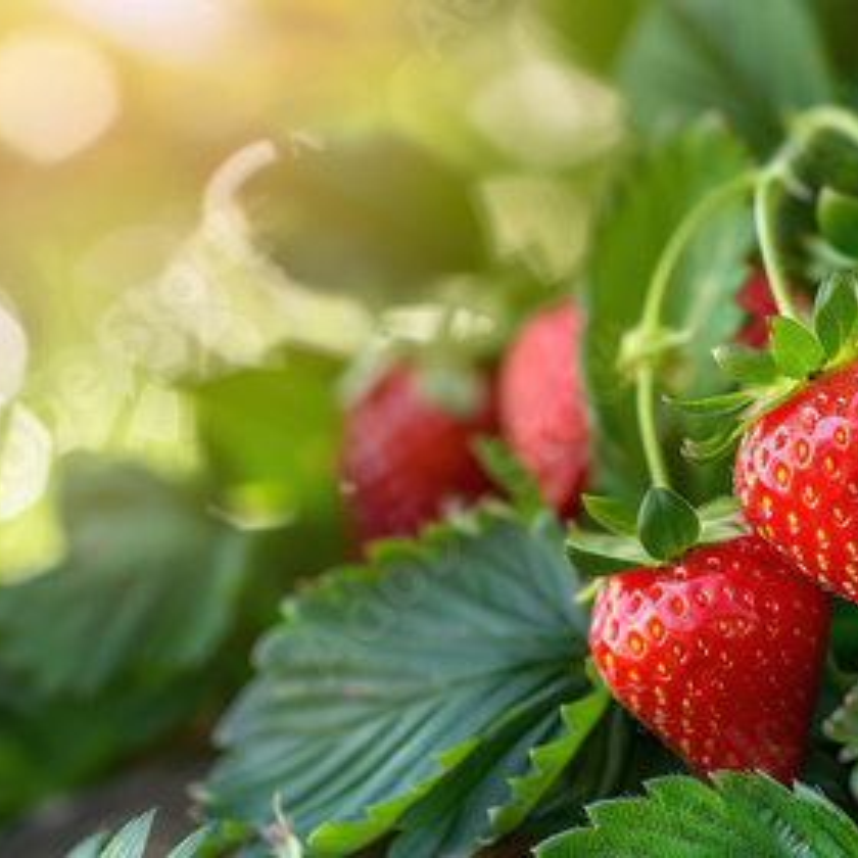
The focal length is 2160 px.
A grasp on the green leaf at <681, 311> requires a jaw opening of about 2 cm.
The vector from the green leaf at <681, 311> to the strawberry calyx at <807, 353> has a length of 5 cm.
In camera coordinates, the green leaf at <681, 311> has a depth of 29 cm.
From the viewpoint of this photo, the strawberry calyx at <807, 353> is 23 cm away.
